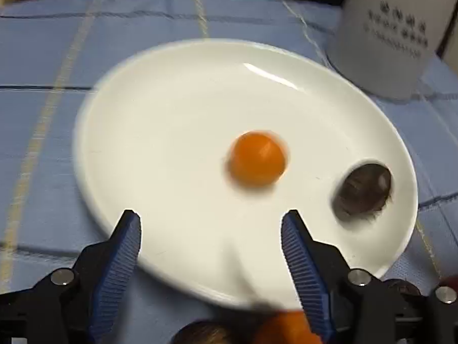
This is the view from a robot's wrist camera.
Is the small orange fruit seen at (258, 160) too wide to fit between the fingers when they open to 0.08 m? no
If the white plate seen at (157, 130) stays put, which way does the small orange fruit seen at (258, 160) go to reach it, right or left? left
